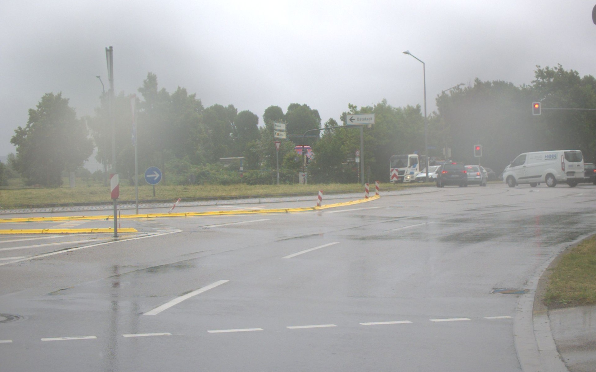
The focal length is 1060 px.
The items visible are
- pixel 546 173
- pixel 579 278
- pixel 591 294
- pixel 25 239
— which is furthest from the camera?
pixel 546 173

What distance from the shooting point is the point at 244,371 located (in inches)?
302

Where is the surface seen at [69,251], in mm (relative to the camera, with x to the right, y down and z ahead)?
(-3748, 1146, 17572)

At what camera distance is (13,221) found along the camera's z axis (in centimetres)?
2620

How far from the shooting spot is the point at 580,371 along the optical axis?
7762mm

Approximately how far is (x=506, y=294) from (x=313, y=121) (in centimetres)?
3401

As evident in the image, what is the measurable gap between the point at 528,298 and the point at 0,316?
5685 millimetres

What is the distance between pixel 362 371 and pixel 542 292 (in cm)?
514

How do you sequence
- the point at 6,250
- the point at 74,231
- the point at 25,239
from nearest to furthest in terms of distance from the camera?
the point at 6,250 → the point at 25,239 → the point at 74,231

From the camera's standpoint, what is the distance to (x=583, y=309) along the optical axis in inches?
422

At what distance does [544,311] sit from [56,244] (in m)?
12.1

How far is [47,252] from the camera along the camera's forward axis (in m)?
17.5

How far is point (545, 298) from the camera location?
1146 centimetres

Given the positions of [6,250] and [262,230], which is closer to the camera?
[6,250]

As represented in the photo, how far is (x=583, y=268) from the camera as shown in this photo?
13545 millimetres

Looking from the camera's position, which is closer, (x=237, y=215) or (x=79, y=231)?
(x=79, y=231)

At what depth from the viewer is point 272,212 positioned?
28800 mm

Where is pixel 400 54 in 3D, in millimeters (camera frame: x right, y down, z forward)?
(4467, -5416, 45274)

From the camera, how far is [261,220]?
25.5m

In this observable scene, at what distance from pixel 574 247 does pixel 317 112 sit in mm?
28513

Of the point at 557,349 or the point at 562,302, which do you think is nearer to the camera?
the point at 557,349

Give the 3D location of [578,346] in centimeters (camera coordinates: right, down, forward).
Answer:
(233, 135, 876)

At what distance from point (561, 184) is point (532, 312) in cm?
4860
